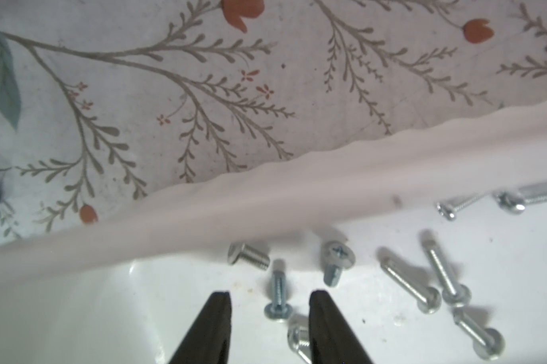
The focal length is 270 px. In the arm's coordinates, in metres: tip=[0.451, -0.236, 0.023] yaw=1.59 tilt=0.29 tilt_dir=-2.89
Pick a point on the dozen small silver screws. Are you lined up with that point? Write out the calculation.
Dozen small silver screws: pixel (441, 270)
Where the gripper would land: (278, 284)
Gap right in the picture ≈ 0.061 m
Gap up in the picture ≈ 0.008 m
Picture right, in the arm's axes = (cos(yaw), sin(yaw)) = (cos(1.59), sin(1.59)) = (-0.019, 1.000)
Picture up, in the arm's axes = (-sin(yaw), cos(yaw)) = (-1.000, -0.019)
Move = gap right · picture right + gap up · picture up = 0.061 · (-0.019, 1.000) + 0.008 · (-1.000, -0.019) = (-0.009, 0.061) m
Target = tip + move = (0.451, -0.236) + (-0.009, 0.061) = (0.442, -0.175) m
Distance to move = √((-0.009)² + 0.061²) = 0.062 m
Lined up (within 0.02 m)? 0.062 ≥ 0.02, so no
